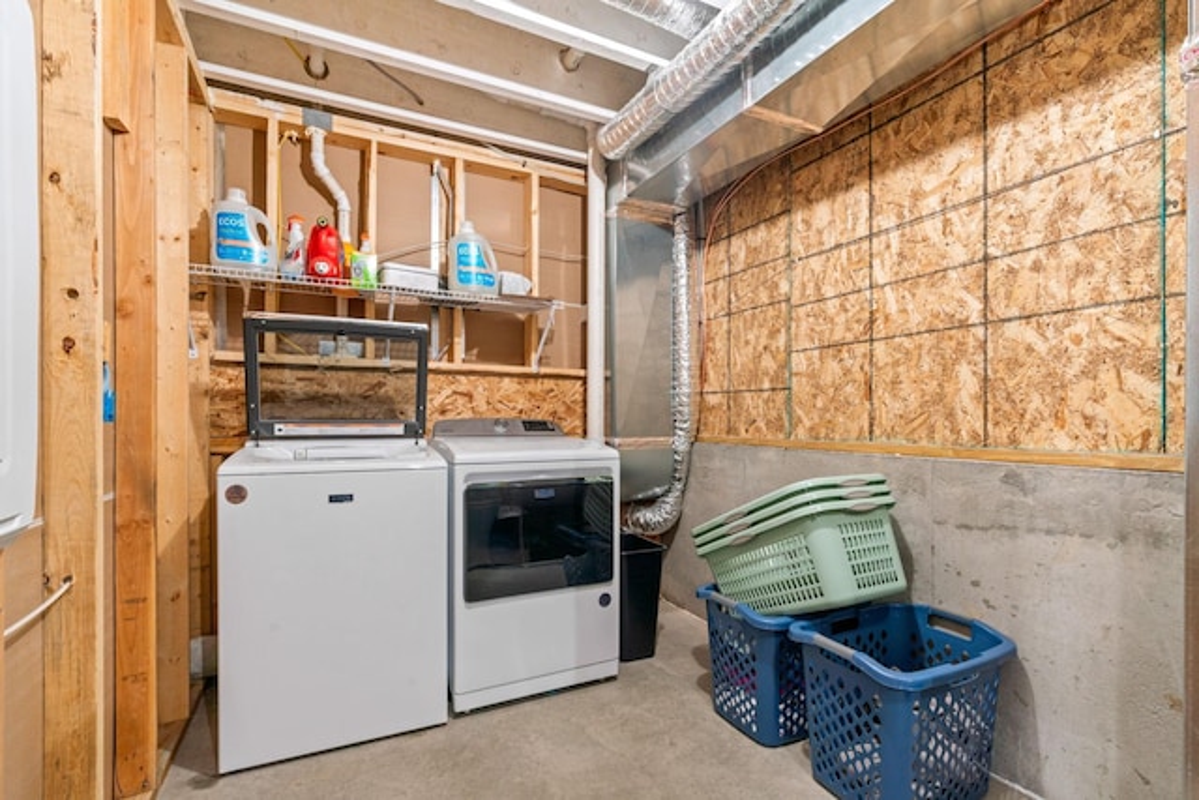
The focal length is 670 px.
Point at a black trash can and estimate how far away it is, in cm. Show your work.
Location: (639, 596)
Opposite edges: (636, 660), (641, 536)
Apparent size = √((641 − 636)² + (660 − 536)²) = 124 px
Real size ≈ 50.9 cm
Distance from the camera = focal length × real size ÷ apparent size = 670 × 50.9 ÷ 124 = 275.0 cm
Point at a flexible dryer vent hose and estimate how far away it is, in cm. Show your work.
Location: (680, 396)
Opposite edges: (662, 531), (684, 212)
Apparent size = √((684 − 662)² + (531 − 212)²) = 320 px
Real size ≈ 156.9 cm
Distance from the camera = focal length × real size ÷ apparent size = 670 × 156.9 ÷ 320 = 328.5 cm
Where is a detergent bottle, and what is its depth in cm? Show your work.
Location: (242, 235)
Opposite edges: (223, 199), (261, 270)
Apparent size = √((261 − 223)² + (270 − 199)²) = 81 px
Real size ≈ 30.1 cm
Distance from the camera = focal length × real size ÷ apparent size = 670 × 30.1 ÷ 81 = 249.0 cm
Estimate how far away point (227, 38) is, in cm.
277.0
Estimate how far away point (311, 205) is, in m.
2.978
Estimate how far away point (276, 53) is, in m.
2.863
